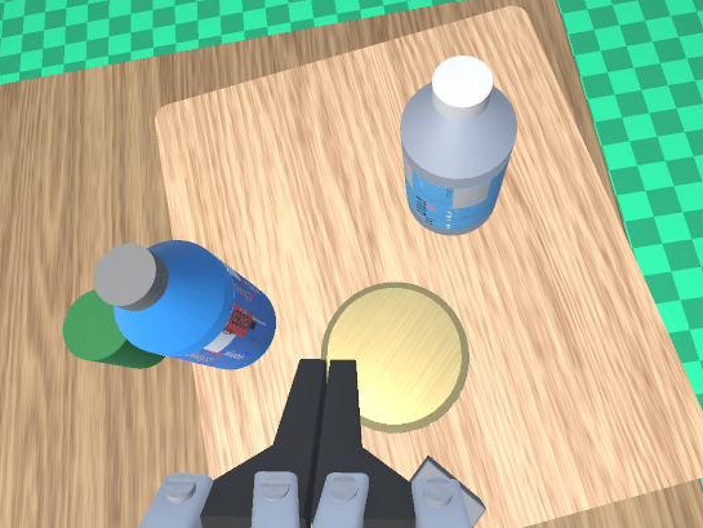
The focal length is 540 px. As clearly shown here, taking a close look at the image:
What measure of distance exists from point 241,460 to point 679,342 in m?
0.91

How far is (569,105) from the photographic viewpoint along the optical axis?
408 mm

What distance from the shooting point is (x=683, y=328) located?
981mm

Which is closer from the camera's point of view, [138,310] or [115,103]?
[138,310]

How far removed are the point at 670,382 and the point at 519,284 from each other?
0.11m

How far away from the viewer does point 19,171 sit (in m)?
0.46

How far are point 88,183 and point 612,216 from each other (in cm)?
40.6

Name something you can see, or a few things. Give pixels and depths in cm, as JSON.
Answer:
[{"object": "cylinder", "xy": [102, 336], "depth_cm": 34.4}, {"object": "bottle", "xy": [186, 304], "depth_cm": 27.8}, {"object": "can", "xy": [400, 354], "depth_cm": 26.5}]

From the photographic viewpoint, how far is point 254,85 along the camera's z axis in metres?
0.45

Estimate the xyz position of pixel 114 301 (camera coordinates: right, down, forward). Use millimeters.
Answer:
(-108, 17, 253)

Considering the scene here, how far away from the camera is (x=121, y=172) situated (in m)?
0.45

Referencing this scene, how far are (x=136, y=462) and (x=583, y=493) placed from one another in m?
0.29

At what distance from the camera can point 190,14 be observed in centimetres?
133.3

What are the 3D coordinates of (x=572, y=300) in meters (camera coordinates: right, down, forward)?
(0.152, 0.025, 0.368)

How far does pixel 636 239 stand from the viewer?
103.7 cm

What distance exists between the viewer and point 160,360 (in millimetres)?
396
